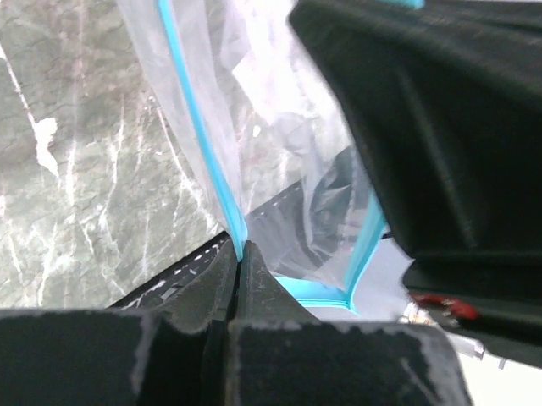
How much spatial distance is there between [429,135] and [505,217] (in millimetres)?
27

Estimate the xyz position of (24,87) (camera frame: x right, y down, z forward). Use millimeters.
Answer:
(-132, -62, 190)

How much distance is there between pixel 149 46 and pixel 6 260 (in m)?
0.158

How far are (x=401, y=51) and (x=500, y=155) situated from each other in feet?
0.106

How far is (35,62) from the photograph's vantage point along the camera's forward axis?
191mm

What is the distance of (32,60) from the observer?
0.190 m

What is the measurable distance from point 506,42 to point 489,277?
5.2 centimetres

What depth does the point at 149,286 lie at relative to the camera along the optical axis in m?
0.281

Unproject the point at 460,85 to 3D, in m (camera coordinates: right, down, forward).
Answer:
(0.041, -0.025, 0.080)

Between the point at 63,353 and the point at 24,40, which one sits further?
the point at 24,40

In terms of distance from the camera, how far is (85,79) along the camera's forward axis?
213mm

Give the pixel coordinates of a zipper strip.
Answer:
(198, 126)

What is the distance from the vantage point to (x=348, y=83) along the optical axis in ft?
0.337

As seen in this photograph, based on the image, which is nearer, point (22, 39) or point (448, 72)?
point (448, 72)

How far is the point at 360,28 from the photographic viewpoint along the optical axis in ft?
0.291

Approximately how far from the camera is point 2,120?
7.30 inches

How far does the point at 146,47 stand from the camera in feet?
0.779
